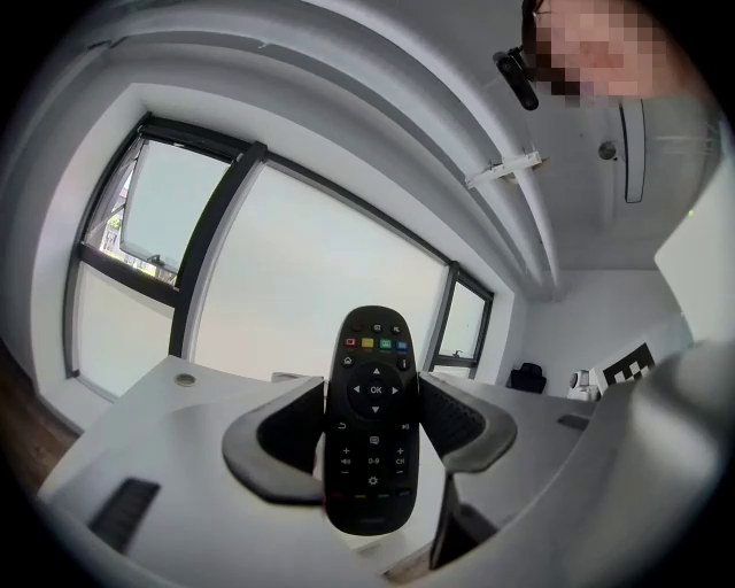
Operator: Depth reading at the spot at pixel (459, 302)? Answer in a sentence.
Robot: Measured from the camera, the spot at pixel (459, 302) is 157.2 cm away.
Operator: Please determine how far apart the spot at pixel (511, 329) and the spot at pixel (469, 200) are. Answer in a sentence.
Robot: The estimated distance from the spot at pixel (469, 200) to the spot at pixel (511, 329) is 159.2 cm.
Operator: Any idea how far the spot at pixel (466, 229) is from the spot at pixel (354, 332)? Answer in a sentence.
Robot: The estimated distance from the spot at pixel (354, 332) to the spot at pixel (466, 229) is 130.8 cm.
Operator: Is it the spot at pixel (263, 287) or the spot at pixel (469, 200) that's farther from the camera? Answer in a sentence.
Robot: Between the spot at pixel (263, 287) and the spot at pixel (469, 200), the one lying at greater depth is the spot at pixel (469, 200).
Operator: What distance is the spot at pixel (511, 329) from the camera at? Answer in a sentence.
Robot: From where the picture was taken, the spot at pixel (511, 329) is about 167.3 cm away.
